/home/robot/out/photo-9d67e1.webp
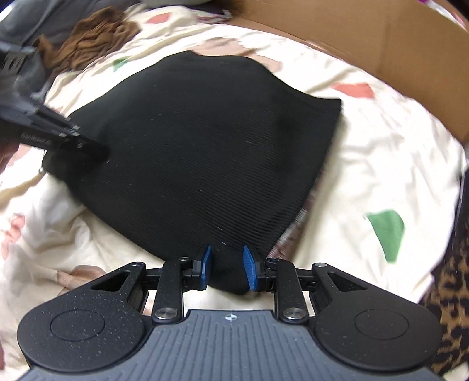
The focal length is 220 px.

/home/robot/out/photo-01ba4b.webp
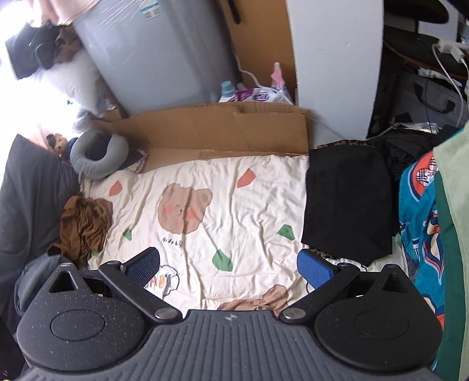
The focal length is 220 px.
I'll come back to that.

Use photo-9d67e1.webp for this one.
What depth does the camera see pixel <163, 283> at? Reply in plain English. The range from the camera to pixel <163, 283> is 7.4 centimeters.
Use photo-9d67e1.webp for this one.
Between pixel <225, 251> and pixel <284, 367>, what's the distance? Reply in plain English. The vector from pixel <225, 251> to pixel <284, 367> has a length of 12.0 centimeters.
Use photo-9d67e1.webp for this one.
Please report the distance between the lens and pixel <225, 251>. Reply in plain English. The distance between the camera and pixel <225, 251> comes out to 15.4 centimeters.
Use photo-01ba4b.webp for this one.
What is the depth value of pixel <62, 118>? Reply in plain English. Looking through the camera, pixel <62, 118> is about 75.2 centimeters away.
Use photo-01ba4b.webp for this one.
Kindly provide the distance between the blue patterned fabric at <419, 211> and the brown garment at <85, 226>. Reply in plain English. The distance separating the blue patterned fabric at <419, 211> and the brown garment at <85, 226> is roughly 110.8 centimeters.
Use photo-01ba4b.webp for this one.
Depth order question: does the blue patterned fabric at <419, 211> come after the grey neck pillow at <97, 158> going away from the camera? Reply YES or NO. NO
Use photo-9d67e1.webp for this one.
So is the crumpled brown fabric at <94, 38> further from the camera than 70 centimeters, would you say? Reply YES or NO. NO
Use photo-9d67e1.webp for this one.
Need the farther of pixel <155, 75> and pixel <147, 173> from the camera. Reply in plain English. Given pixel <155, 75> and pixel <147, 173>, the farther one from the lens is pixel <155, 75>.
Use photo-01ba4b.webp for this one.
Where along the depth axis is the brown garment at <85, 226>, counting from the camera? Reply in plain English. The camera sees the brown garment at <85, 226> at a depth of 73.0 centimeters.
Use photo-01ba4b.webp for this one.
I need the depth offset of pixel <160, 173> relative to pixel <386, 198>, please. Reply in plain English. The camera's distance to pixel <160, 173> is greater than its distance to pixel <386, 198> by 36.2 centimeters.
